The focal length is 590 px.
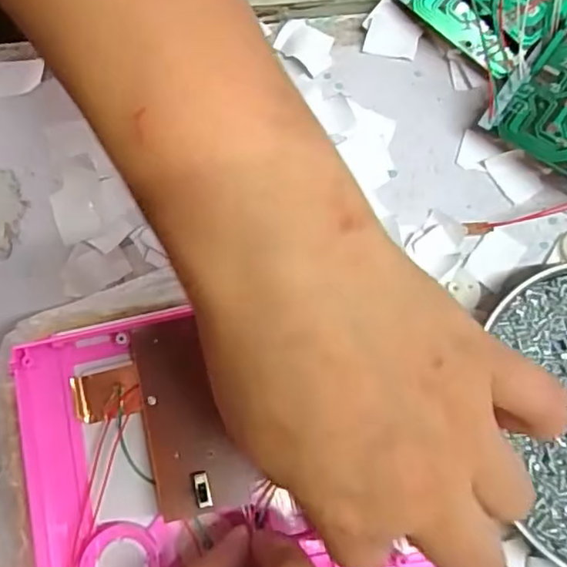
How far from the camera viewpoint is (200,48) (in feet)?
0.483

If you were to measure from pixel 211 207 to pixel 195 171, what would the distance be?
10 millimetres

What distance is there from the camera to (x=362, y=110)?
32.2 cm

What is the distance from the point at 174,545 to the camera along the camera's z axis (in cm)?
24.9

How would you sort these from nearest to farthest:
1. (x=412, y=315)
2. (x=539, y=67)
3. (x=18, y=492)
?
(x=412, y=315), (x=18, y=492), (x=539, y=67)

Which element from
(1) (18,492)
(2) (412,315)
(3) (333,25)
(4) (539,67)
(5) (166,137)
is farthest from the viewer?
(3) (333,25)

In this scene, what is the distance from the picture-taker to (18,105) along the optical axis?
0.302m

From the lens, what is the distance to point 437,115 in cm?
32.6

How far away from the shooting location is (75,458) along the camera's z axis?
0.808 ft

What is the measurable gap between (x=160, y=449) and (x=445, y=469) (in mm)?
116

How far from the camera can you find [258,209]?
0.490 feet

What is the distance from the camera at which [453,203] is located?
0.317m

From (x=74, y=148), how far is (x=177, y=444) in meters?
0.158

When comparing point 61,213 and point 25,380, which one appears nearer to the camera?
point 25,380

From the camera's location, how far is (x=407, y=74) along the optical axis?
12.86 inches

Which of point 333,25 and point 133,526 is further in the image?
point 333,25

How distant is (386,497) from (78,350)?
0.474ft

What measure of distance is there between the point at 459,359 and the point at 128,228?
0.178 m

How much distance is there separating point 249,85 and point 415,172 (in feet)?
0.606

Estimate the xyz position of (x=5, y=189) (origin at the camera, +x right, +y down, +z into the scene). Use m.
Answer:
(-0.147, -0.049, 0.296)

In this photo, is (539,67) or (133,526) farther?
(539,67)

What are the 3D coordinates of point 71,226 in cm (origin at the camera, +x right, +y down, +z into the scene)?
(-11.0, -2.9, 29.6)

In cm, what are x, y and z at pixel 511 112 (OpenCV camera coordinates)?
(11.5, -8.8, 30.4)
